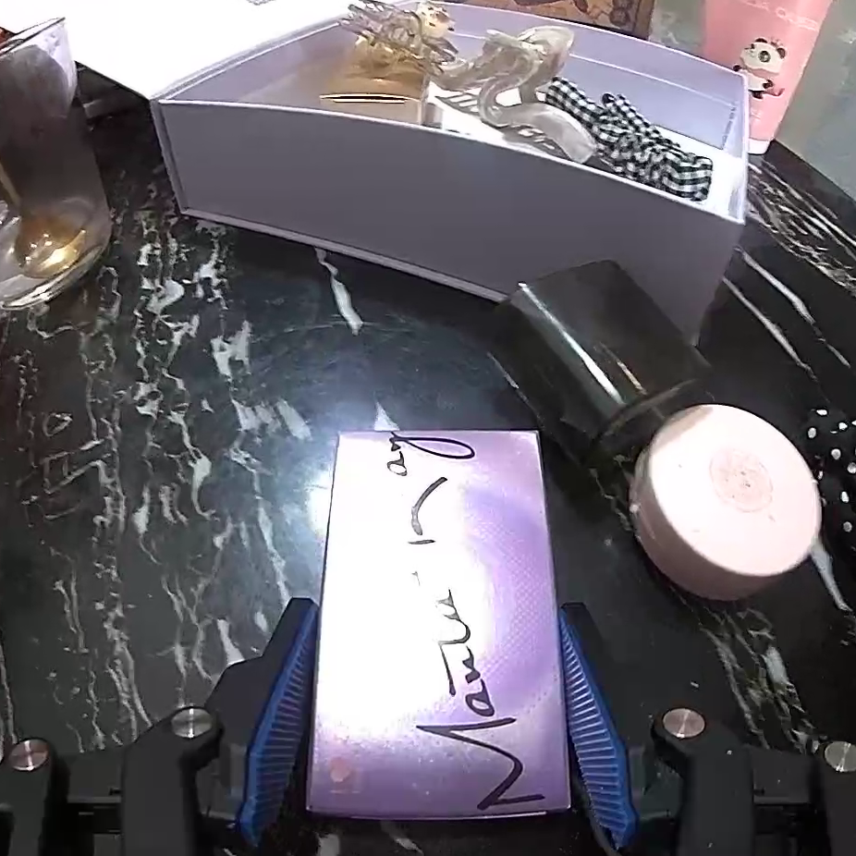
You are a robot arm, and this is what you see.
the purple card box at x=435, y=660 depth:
10.6 cm
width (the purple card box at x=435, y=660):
4.8 cm
